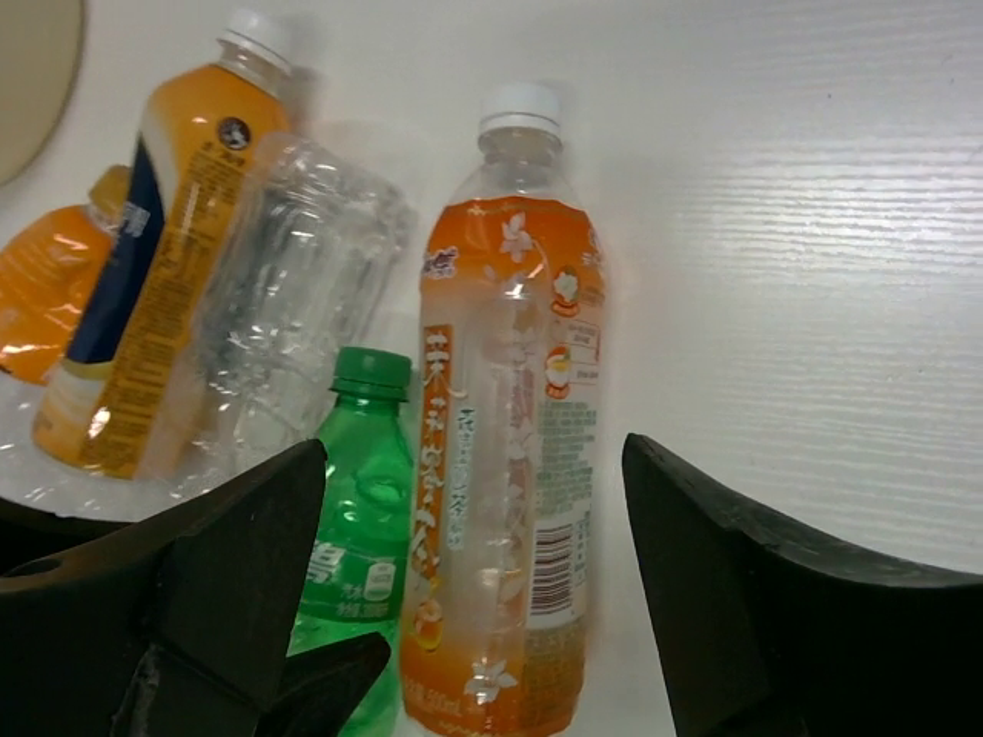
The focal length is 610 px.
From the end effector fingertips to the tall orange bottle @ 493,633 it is 7 centimetres.
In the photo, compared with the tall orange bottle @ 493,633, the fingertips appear higher.
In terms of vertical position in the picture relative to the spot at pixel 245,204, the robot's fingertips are further down.
